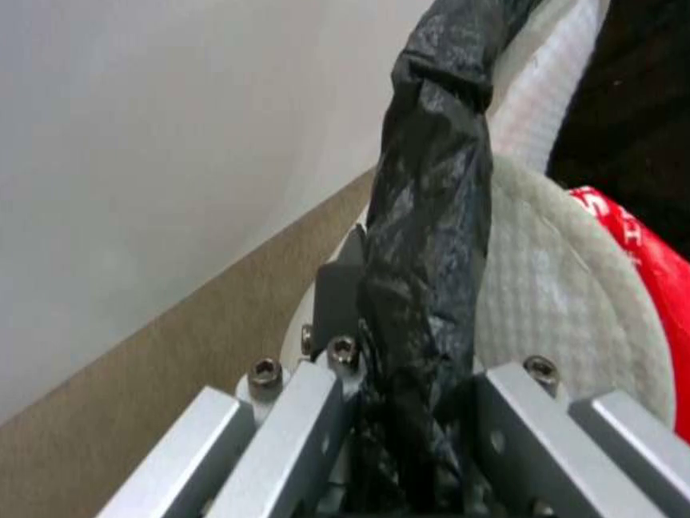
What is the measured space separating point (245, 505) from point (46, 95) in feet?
1.015

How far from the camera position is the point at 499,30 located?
0.369ft

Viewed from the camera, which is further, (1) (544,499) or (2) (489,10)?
(2) (489,10)

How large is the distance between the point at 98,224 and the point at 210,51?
153 mm

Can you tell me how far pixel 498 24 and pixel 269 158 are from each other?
379mm

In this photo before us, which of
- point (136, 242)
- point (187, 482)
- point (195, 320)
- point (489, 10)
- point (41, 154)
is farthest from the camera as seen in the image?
point (195, 320)

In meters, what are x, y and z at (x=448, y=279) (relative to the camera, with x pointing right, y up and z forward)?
(0.025, -0.004, 0.095)

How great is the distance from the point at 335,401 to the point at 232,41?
33.9 centimetres

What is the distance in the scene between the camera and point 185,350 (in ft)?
1.475

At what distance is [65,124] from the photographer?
28.9 centimetres

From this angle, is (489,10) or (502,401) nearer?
(502,401)

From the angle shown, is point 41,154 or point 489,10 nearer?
point 489,10

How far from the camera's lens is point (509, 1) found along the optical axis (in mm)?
113

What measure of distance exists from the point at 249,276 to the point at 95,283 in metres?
0.181

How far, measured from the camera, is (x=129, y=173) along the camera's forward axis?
34.4 cm

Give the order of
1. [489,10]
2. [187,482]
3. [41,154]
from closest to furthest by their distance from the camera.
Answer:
1. [187,482]
2. [489,10]
3. [41,154]

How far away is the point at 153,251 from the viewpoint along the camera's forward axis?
40.2 cm

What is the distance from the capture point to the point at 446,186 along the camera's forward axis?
99 millimetres

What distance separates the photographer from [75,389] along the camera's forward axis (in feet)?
1.291

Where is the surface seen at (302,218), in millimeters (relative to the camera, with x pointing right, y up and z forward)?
(-62, 43, 572)

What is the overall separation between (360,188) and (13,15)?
0.454 metres

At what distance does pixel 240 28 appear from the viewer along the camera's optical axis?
359 mm

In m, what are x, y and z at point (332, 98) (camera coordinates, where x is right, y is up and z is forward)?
(-0.016, 0.151, 0.495)
